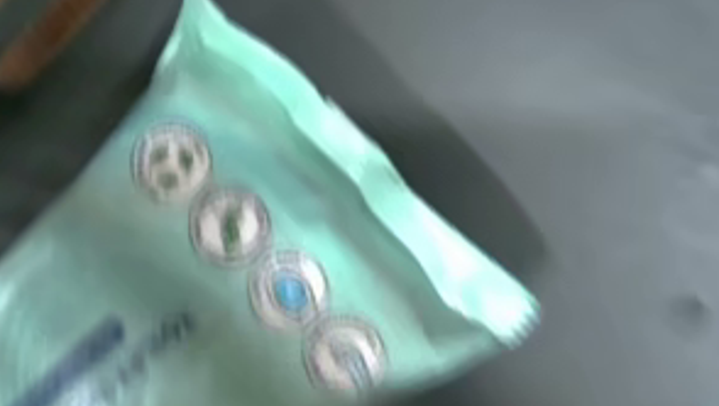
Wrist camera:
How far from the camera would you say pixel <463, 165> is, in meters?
0.160 meters

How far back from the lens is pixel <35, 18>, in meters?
0.135 meters

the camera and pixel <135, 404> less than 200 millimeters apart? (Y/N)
Y

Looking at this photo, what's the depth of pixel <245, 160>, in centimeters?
14.2 centimeters

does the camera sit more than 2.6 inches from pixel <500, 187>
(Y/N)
Y

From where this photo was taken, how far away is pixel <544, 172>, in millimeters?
158 millimeters

